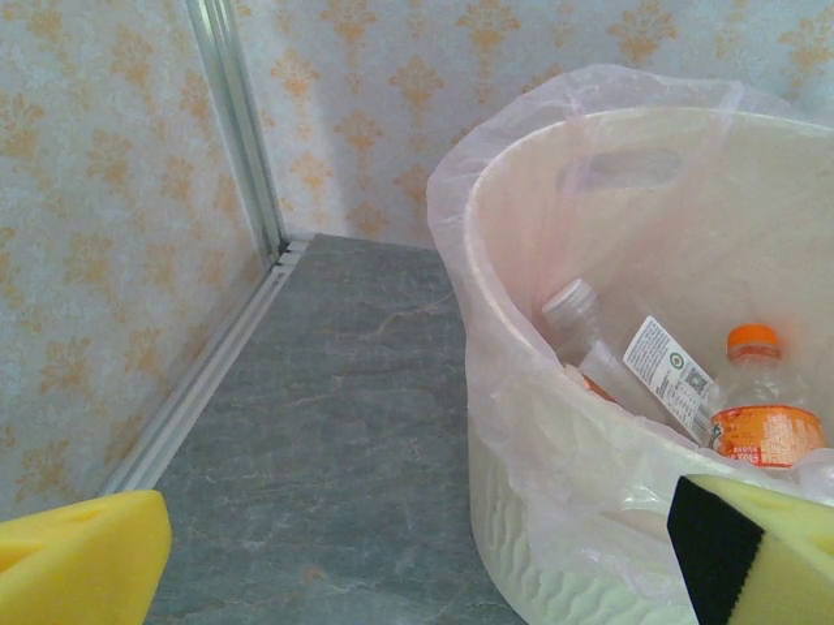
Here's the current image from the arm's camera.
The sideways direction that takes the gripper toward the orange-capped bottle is right.
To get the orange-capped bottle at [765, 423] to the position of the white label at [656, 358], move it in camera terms 4.2 centimetres left, 3.5 centimetres up and 5.2 centimetres forward.
